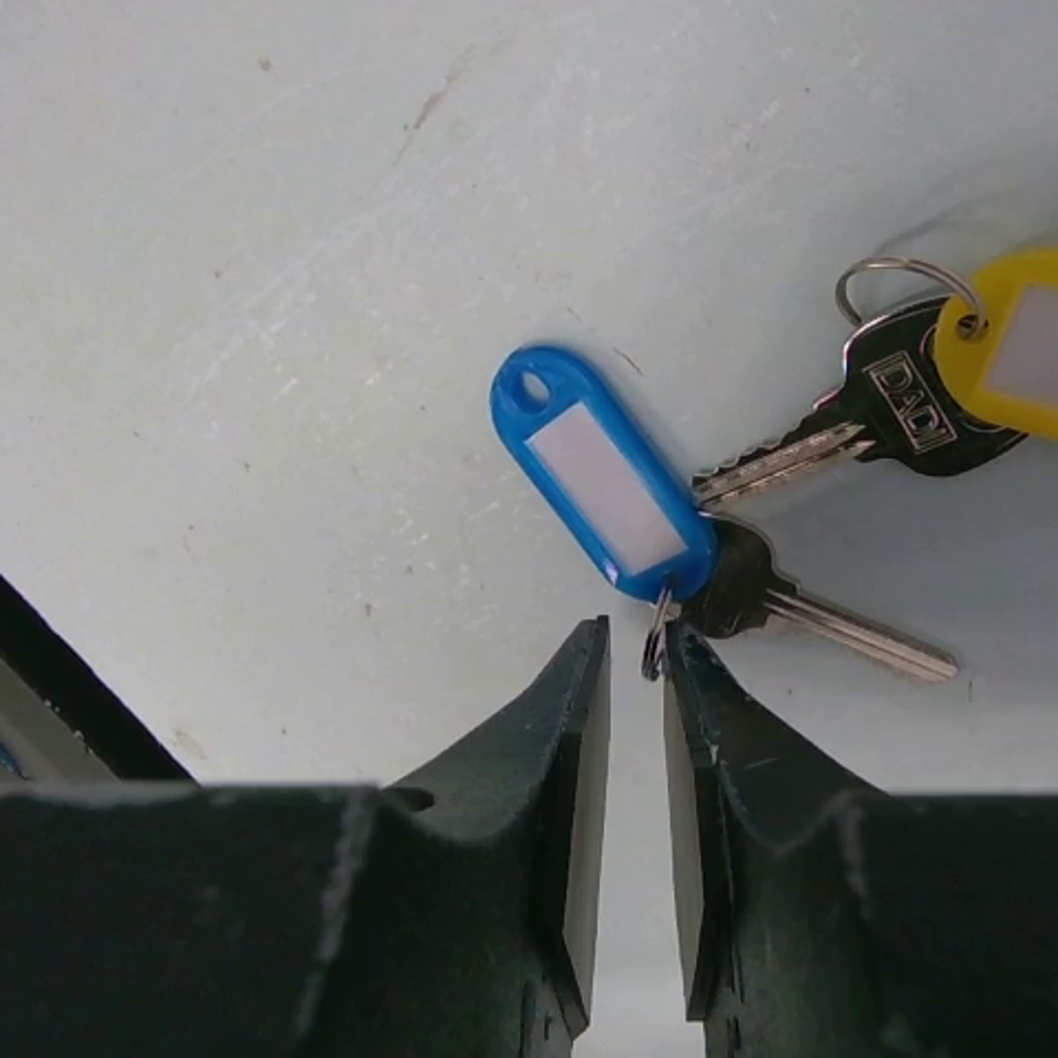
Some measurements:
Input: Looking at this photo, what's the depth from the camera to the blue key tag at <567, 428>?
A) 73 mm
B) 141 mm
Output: B
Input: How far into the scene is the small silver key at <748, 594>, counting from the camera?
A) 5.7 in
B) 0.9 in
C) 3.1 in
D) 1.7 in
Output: A
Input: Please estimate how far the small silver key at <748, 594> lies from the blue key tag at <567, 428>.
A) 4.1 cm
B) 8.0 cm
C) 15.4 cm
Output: A
